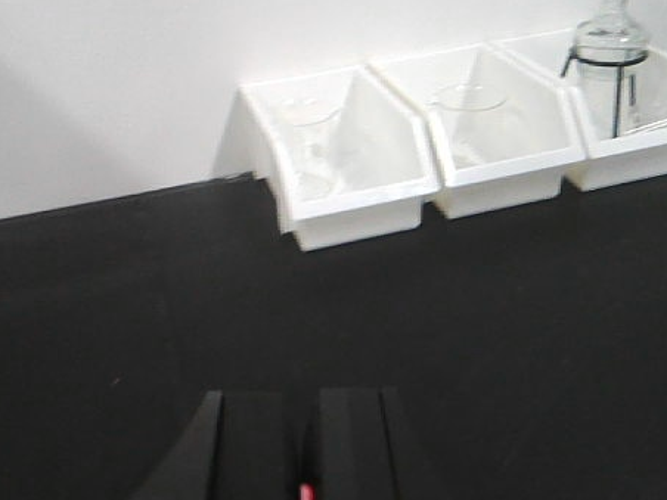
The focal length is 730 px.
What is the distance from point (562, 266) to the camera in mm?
692

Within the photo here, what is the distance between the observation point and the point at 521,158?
73.8 centimetres

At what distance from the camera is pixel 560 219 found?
761mm

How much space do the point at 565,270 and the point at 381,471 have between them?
24.67 inches

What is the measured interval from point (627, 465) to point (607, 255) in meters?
0.26

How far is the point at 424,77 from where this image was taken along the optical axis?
897 millimetres

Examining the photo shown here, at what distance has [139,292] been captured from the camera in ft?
2.28

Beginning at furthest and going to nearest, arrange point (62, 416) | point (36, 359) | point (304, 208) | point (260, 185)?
point (260, 185), point (304, 208), point (36, 359), point (62, 416)

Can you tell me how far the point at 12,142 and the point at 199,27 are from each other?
0.24m

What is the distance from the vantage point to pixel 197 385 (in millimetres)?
582

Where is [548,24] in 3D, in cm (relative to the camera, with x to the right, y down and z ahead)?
(26.6, -28.1, 92.5)

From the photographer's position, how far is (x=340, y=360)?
59.8 cm

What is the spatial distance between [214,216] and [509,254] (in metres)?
0.32

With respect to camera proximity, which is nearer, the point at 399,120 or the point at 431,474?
the point at 431,474

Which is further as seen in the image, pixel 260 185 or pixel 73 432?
pixel 260 185

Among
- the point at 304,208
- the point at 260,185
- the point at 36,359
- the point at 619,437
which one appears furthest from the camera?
the point at 260,185

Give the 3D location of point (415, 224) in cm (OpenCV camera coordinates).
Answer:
(8.5, -2.6, 76.1)

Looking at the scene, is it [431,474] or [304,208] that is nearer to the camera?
[431,474]

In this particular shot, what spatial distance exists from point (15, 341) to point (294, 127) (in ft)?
1.25

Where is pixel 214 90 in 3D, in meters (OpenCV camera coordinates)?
(-0.137, -0.184, 0.834)

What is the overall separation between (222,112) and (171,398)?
395mm

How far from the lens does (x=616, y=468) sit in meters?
0.49

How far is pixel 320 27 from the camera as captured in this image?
83.5 cm
